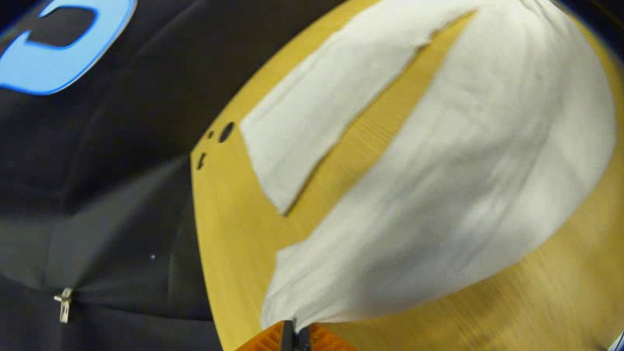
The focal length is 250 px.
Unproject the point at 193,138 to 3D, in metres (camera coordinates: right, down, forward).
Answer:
(-0.285, -0.114, 0.553)

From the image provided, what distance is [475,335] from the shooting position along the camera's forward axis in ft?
0.32

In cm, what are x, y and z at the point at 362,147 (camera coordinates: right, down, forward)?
(4.9, -3.2, 23.8)

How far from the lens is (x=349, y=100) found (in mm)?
278

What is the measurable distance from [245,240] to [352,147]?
0.594ft

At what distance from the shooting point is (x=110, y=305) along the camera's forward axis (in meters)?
0.34

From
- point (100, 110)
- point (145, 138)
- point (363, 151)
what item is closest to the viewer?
point (363, 151)

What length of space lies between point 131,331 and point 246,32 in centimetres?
76.9

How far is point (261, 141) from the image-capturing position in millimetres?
361

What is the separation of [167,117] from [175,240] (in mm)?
342

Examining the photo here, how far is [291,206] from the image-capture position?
10.45 inches

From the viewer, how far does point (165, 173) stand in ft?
1.75

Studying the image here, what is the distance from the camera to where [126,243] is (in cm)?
44.7

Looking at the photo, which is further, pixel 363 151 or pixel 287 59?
pixel 287 59

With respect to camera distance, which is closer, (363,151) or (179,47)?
(363,151)

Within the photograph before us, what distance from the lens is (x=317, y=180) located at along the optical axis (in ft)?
0.85

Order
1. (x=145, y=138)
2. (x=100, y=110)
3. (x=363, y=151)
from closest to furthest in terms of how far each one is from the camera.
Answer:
(x=363, y=151), (x=100, y=110), (x=145, y=138)

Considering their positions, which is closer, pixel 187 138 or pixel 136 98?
pixel 136 98

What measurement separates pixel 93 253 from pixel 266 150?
1.632 ft

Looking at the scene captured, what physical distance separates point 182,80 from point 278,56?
0.21 meters

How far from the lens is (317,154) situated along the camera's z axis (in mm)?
272

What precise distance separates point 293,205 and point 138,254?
1.553 feet

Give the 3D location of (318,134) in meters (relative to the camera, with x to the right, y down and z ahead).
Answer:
(0.008, -0.055, 0.286)
